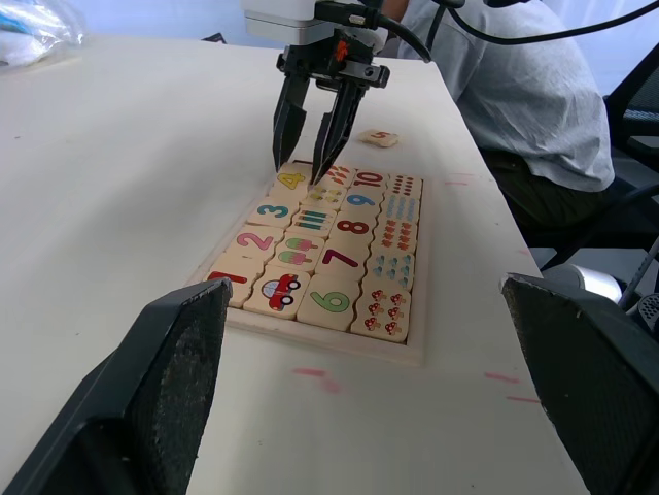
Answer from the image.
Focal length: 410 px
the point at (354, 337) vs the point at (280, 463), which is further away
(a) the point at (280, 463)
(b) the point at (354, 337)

b

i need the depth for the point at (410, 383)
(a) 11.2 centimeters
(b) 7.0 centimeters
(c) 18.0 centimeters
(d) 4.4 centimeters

c

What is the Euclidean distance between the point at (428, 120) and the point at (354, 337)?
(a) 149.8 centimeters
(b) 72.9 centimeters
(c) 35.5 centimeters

c

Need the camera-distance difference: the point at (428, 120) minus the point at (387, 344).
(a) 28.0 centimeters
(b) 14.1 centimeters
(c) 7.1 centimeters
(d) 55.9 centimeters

a

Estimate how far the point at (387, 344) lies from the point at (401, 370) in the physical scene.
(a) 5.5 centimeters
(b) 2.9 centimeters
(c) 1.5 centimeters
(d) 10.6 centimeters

c

